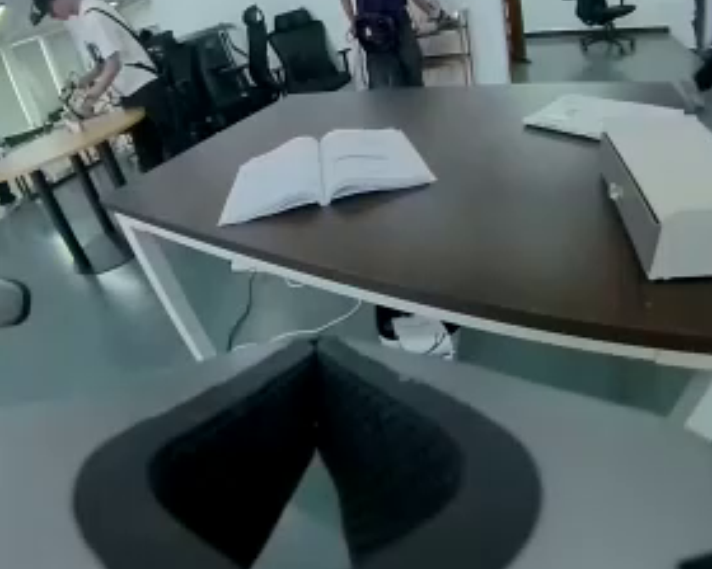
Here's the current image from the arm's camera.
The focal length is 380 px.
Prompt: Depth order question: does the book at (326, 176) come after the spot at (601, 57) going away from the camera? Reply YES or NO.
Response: NO

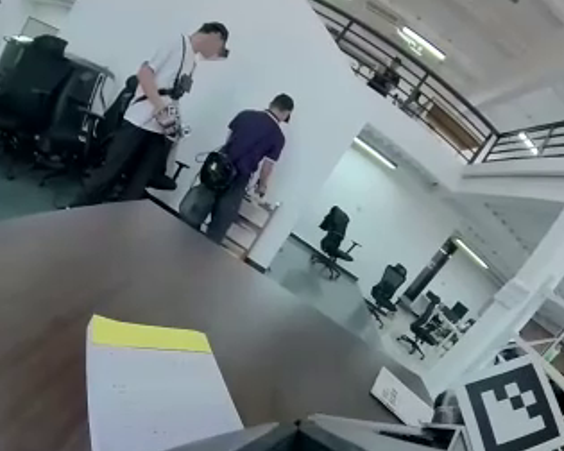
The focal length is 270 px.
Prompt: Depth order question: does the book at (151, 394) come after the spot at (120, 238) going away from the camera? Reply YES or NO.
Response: NO

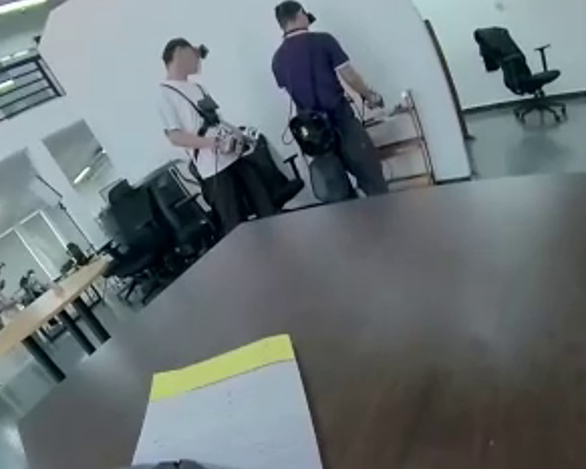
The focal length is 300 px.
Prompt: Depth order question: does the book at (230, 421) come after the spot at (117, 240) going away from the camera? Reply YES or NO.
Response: NO

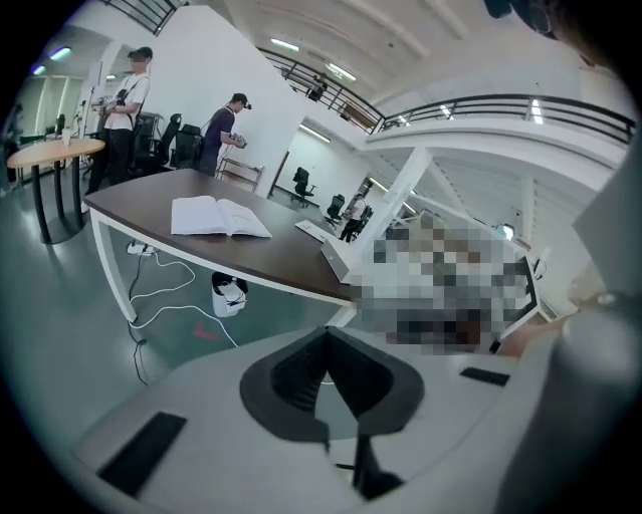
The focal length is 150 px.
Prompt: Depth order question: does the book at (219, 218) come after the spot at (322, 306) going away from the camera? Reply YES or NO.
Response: NO

